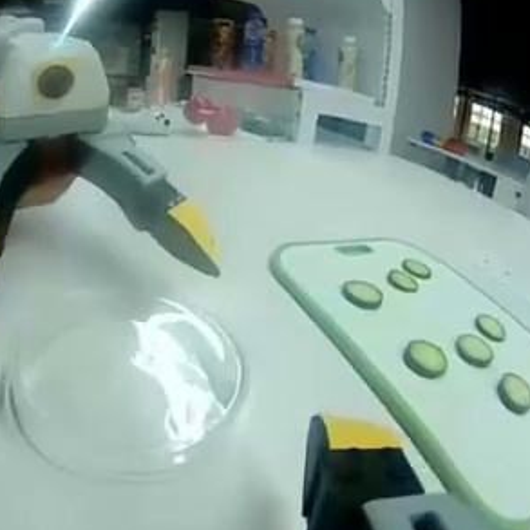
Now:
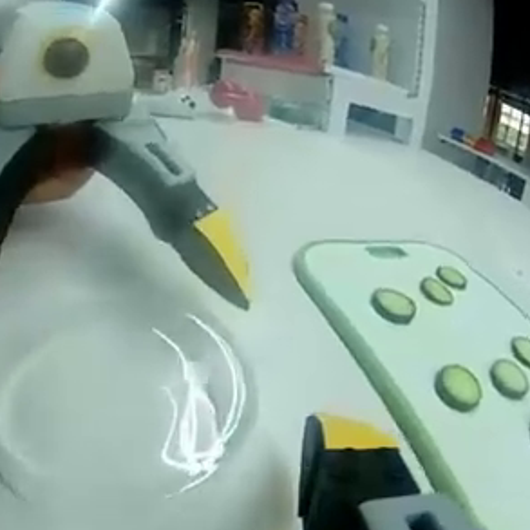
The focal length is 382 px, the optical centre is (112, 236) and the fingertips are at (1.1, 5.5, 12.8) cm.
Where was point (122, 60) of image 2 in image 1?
[100, 81]
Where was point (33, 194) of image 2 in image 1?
[24, 198]
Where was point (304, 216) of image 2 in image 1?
[277, 220]
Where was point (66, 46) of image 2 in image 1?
[54, 71]
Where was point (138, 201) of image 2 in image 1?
[117, 198]
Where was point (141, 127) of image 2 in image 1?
[117, 137]
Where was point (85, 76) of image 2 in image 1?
[70, 97]
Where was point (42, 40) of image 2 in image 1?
[34, 67]
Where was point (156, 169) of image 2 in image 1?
[132, 172]
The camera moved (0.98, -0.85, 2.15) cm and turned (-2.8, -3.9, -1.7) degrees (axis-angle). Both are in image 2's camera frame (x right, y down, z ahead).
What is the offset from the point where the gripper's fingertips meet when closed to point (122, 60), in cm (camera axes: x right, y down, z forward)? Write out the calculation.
Match in image 1: (100, 81)
Lens distortion: too large to triangulate
Depth ≈ 18.2 cm
Right of the camera ≈ 0.5 cm
Down from the camera ≈ -9.1 cm
From the fingertips = (right, down, depth) - fingertips = (0.5, -9.1, 18.2) - (1.1, 5.5, 12.8) = (-0.6, -14.6, 5.4) cm
Would the fingertips close on that exact spot? no
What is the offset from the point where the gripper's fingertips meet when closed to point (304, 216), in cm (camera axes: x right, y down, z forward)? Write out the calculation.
Match in image 1: (277, 220)
Lens distortion: too large to triangulate
Depth ≈ 31.7 cm
Right of the camera ≈ 17.6 cm
Down from the camera ≈ -1.8 cm
From the fingertips = (right, down, depth) - fingertips = (17.6, -1.8, 31.7) - (1.1, 5.5, 12.8) = (16.5, -7.3, 18.9) cm
Would the fingertips close on that exact spot? no
